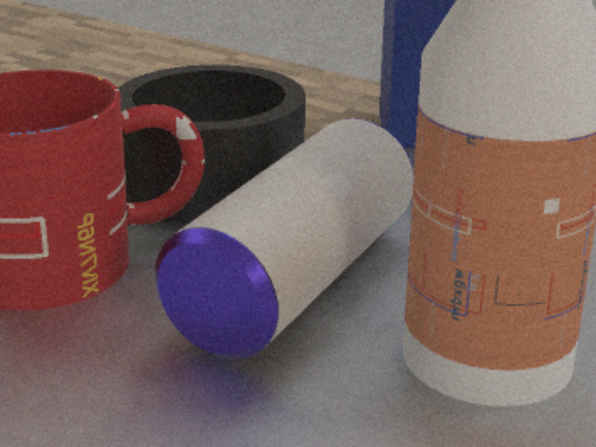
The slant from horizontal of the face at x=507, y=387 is 90°.
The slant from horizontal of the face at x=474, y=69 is 61°.
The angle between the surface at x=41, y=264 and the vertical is 1°.
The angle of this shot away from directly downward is 63°.
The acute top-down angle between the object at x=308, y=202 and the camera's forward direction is 28°.
